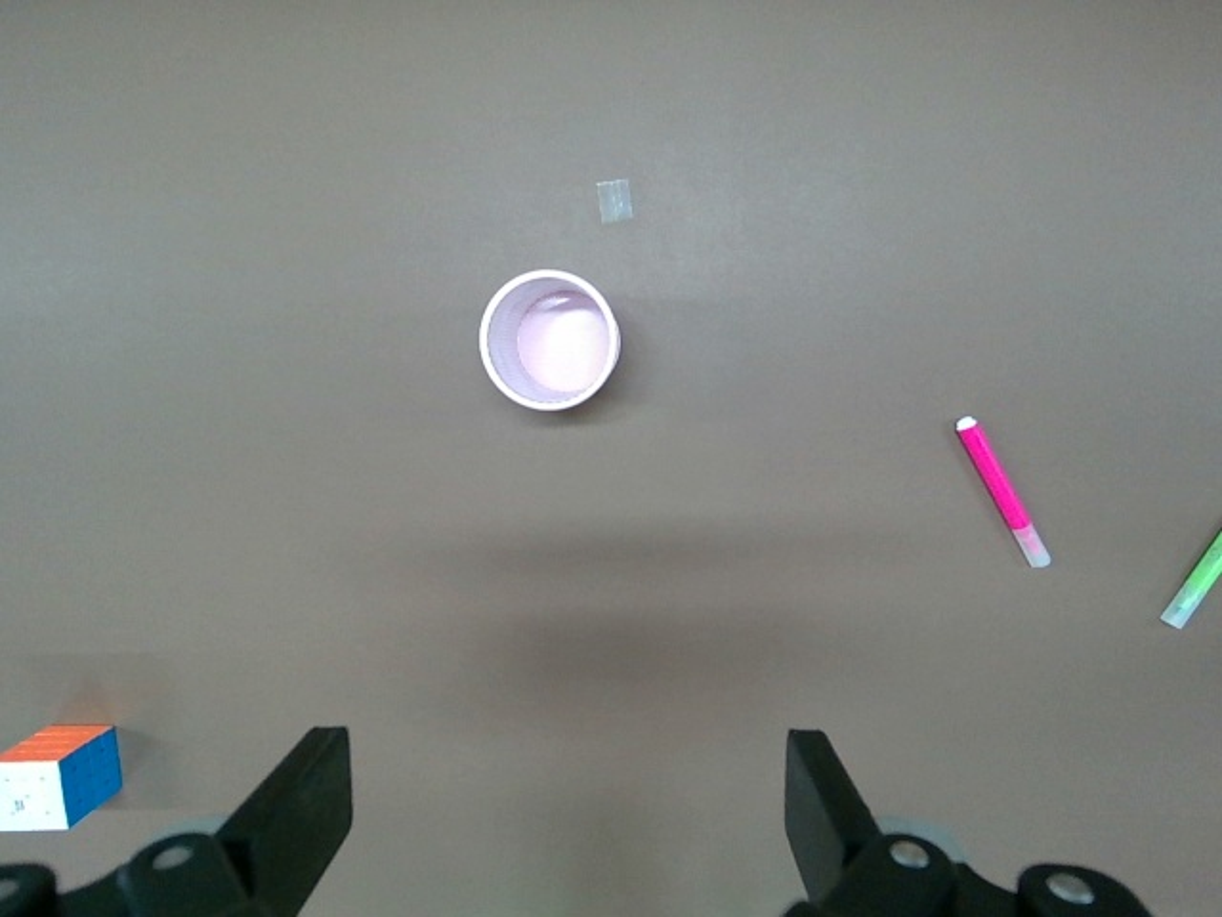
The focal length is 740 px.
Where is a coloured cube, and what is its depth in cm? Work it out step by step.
Location: (56, 776)
Opposite edges: (61, 726), (61, 830)
Apparent size = 830 − 726 = 104 px
Actual size ≈ 8.5 cm
Depth = focal length × actual size / apparent size = 740 × 8.5 / 104 = 60.5 cm
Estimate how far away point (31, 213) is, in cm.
58.4
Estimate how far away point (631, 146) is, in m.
0.552
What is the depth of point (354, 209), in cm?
57.0
